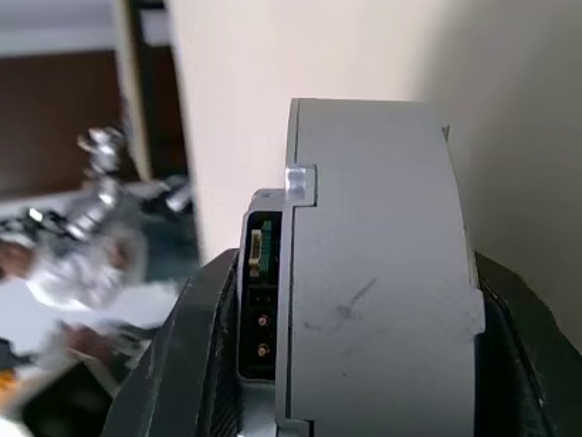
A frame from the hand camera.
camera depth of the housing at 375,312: 7.1cm
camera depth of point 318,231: 7.6cm
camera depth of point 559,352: 6.8cm
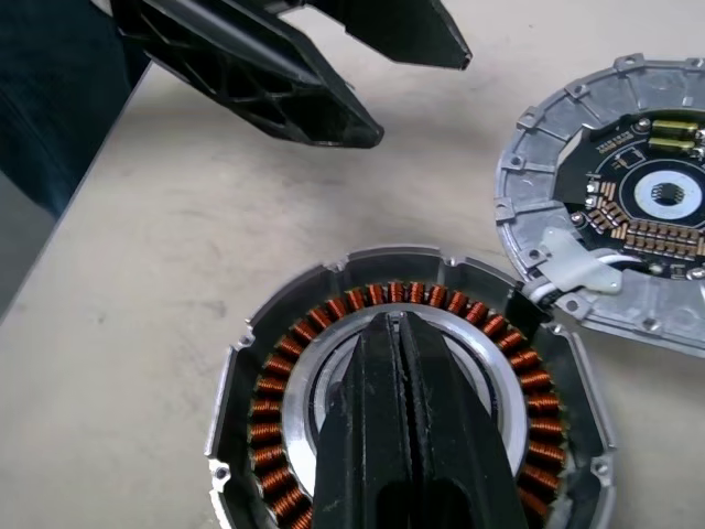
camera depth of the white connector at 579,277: 10.7cm
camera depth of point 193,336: 15.1cm
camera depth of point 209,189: 20.0cm
